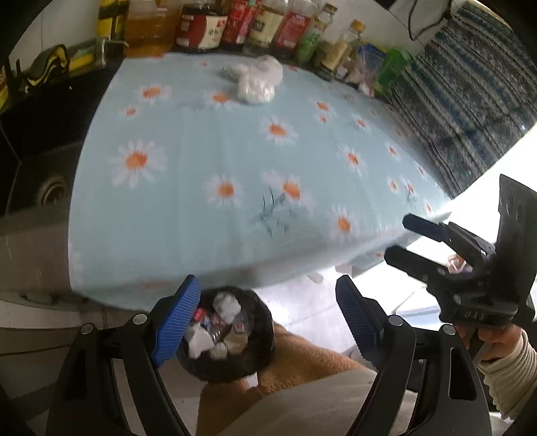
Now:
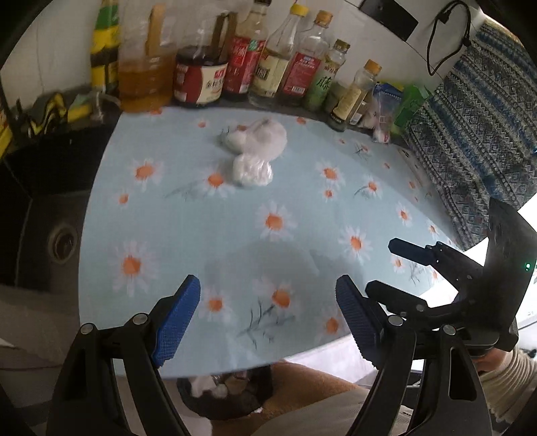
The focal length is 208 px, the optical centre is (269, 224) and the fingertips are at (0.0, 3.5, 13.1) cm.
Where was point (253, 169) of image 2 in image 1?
[257, 85]
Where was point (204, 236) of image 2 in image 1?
[212, 136]
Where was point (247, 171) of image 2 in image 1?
[252, 87]
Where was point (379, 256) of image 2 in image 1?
[374, 175]
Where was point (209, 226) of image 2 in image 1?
[217, 129]
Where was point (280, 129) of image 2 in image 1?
[277, 64]
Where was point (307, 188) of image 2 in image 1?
[303, 112]
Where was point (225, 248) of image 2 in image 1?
[232, 147]
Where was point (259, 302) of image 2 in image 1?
[271, 190]
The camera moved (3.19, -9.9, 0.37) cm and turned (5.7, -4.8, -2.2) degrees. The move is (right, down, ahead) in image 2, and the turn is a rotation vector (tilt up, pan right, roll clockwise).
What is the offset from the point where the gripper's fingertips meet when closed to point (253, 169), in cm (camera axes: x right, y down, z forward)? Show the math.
Match in image 1: (257, 85)
Lens distortion: too large to triangulate
Depth by eye ≈ 25.9 cm
Right of the camera ≈ -2.1 cm
Down from the camera ≈ -7.0 cm
Offset = (right, down, depth) − fingertips = (-2.1, -7.0, 25.9) − (0.0, 3.5, 13.1) = (-2.1, -10.5, 12.8) cm
Between the fingers? no
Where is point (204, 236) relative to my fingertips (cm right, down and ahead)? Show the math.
Match in image 1: (212, 136)
Lens distortion: too large to triangulate
Depth by eye ≈ 23.4 cm
Right of the camera ≈ -7.6 cm
Down from the camera ≈ 1.4 cm
Offset = (right, down, depth) − fingertips = (-7.6, 1.4, 23.4) − (0.0, 3.5, 13.1) = (-7.6, -2.1, 10.3) cm
Between the fingers? no
